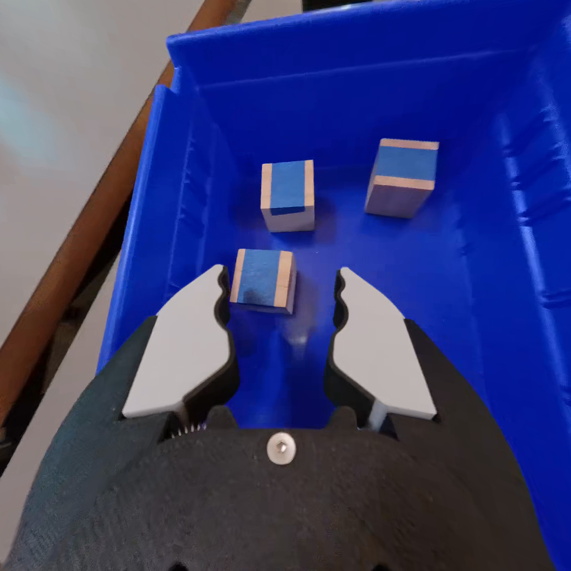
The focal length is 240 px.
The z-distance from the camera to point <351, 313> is 3.6 inches.
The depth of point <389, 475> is 1.8 inches.
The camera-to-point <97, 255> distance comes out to 9.1 inches.
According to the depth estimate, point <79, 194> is 8.4 inches from the camera.
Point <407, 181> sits 6.4 inches from the camera.
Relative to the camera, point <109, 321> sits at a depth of 4.0 inches.
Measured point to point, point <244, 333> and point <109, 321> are 4.0 inches apart.
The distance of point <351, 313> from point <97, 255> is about 9.9 inches.
